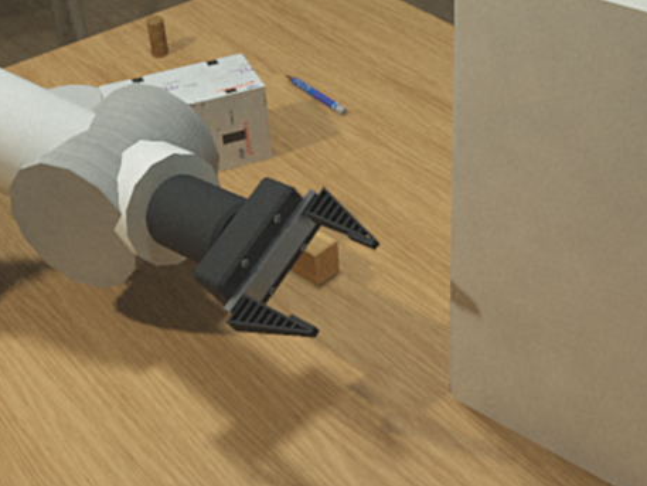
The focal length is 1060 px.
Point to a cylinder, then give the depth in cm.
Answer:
[157, 36], 111.0 cm

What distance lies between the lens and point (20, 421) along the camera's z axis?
726mm

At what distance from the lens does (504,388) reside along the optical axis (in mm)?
677

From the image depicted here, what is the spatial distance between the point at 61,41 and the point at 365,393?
78.78 inches

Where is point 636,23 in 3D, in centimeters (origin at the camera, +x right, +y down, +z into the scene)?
(14.2, -9.9, 47.9)

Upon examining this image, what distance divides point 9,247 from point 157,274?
0.446ft

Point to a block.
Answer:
[319,260]

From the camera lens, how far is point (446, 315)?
2.572 feet

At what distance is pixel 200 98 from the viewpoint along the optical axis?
0.904m

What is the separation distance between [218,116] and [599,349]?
0.434 meters

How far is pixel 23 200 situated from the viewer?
73.6cm

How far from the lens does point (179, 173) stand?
716 millimetres

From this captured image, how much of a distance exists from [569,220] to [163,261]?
291mm

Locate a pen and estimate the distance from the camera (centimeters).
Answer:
(317, 95), 103.2 centimeters

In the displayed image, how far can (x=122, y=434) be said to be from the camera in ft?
2.335

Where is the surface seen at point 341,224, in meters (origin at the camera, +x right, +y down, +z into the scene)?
(0.011, -0.011, 0.640)

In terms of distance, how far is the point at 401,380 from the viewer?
0.735m
